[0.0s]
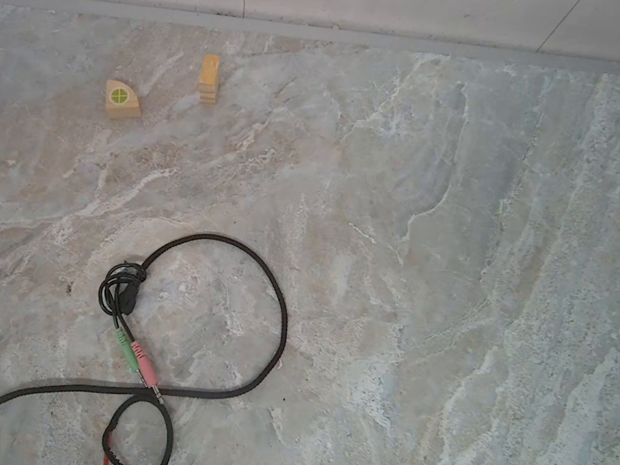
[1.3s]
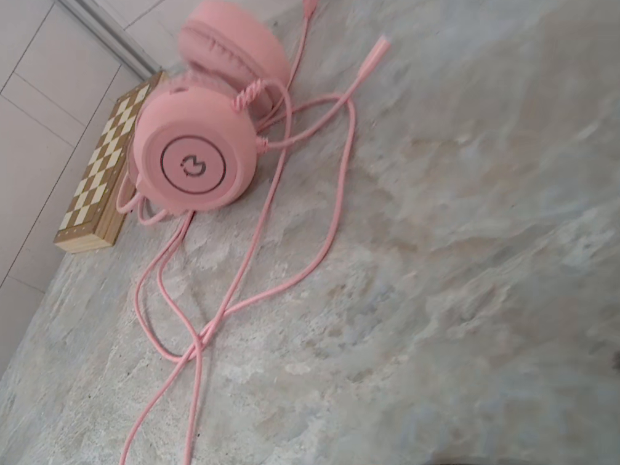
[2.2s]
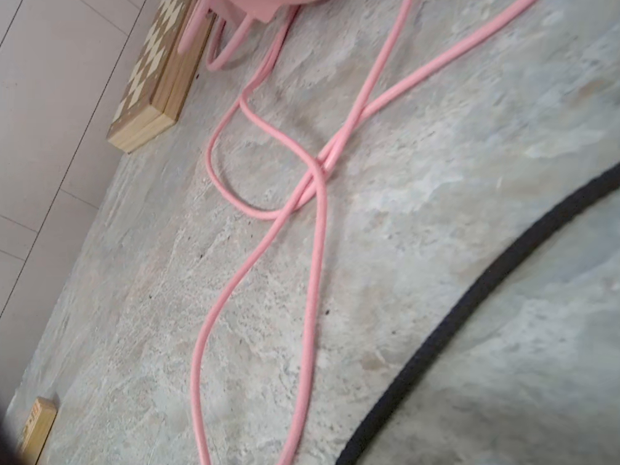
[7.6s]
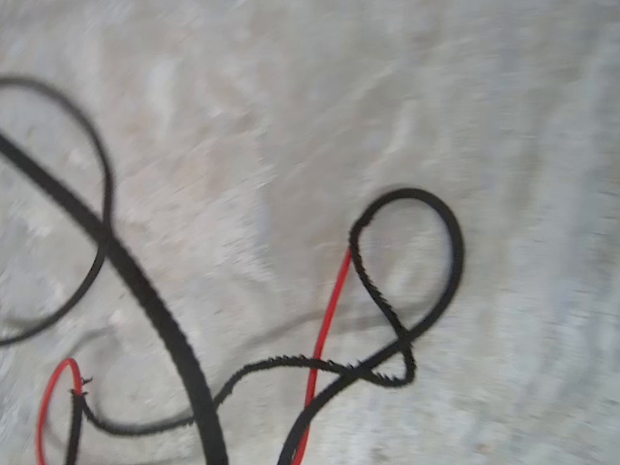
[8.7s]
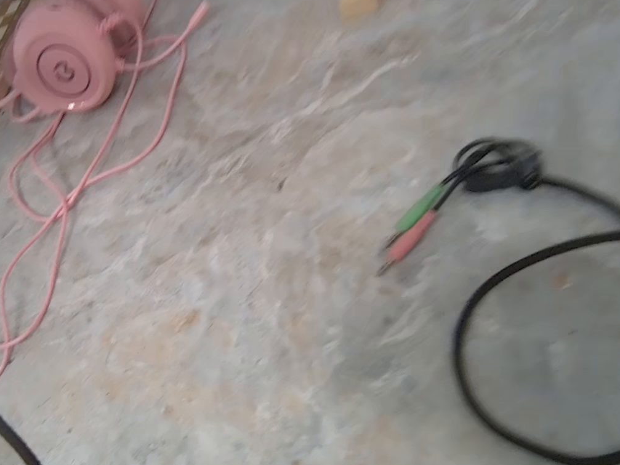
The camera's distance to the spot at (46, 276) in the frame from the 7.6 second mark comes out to 8.0 inches.
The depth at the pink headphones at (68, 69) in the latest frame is 15.4 inches.
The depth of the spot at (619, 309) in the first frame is 15.5 inches.
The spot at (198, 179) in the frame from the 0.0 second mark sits 14.2 inches from the camera.
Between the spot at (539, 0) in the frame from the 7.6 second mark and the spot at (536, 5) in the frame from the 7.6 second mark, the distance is 0.1 inches.
